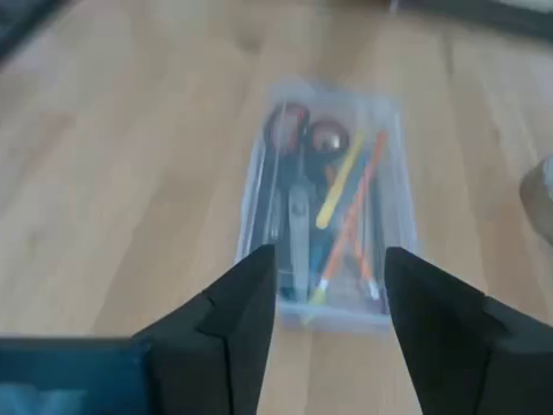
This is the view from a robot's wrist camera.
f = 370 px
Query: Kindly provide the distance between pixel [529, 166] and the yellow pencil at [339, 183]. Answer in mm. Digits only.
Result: 232
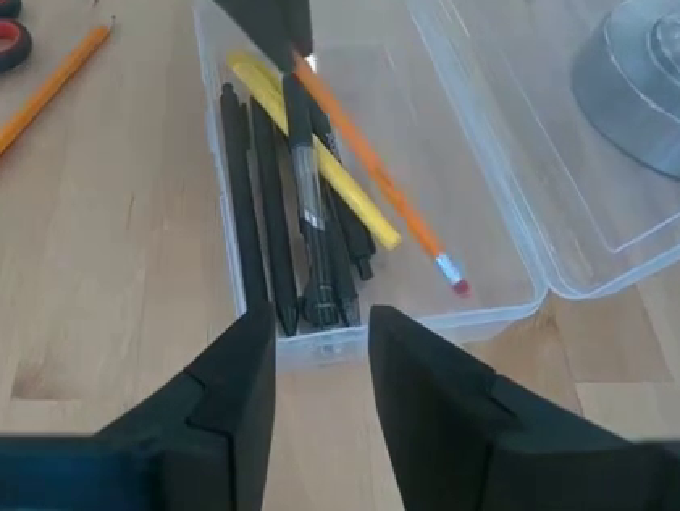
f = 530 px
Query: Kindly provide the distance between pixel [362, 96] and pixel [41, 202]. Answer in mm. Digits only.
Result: 185
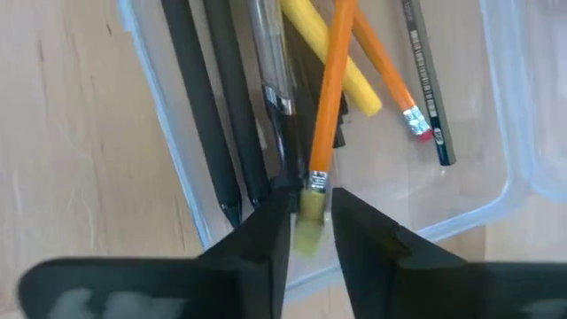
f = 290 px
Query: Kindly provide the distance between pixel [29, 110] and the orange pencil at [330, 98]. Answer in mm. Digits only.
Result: 115
